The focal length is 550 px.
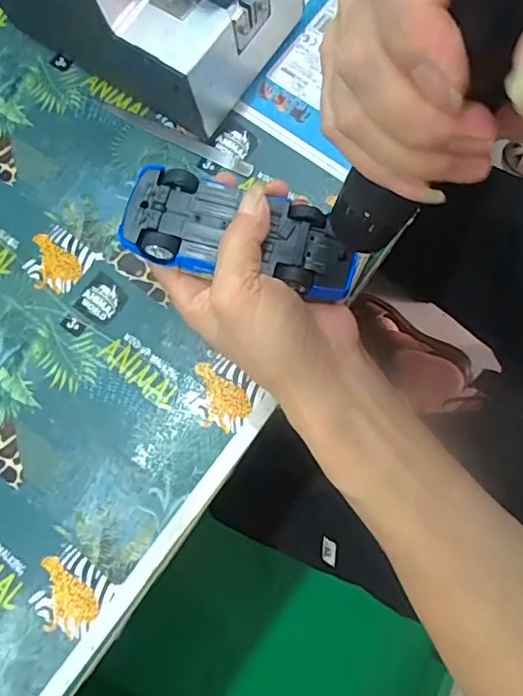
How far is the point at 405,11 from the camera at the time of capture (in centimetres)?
13.1

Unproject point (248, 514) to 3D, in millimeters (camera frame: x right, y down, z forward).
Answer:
(-13, 163, 587)

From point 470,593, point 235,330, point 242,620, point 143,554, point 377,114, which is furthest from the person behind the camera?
point 242,620

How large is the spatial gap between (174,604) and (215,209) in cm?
87.0

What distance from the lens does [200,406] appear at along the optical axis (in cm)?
34.8

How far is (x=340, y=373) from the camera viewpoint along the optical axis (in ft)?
0.944

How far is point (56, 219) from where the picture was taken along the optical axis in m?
0.369

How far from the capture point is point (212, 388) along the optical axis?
13.76 inches

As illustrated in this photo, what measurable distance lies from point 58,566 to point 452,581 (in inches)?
8.72

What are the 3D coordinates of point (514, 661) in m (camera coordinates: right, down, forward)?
(0.127, 0.154, 0.300)

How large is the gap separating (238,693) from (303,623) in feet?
0.495

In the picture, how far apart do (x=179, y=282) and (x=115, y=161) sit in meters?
0.128

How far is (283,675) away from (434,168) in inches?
40.79

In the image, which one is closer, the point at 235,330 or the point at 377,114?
the point at 377,114

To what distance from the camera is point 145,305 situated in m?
0.358

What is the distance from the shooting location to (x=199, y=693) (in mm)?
969

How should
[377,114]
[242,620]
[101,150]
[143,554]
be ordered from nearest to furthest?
[377,114]
[143,554]
[101,150]
[242,620]

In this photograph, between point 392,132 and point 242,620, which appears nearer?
point 392,132

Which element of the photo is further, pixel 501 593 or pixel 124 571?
pixel 124 571

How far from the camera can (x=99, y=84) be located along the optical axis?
0.377 meters

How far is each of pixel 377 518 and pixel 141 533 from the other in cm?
13.9

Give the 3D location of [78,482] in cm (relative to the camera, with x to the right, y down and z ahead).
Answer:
(-11.1, 7.8, 34.9)

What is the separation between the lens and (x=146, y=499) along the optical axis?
34.5cm
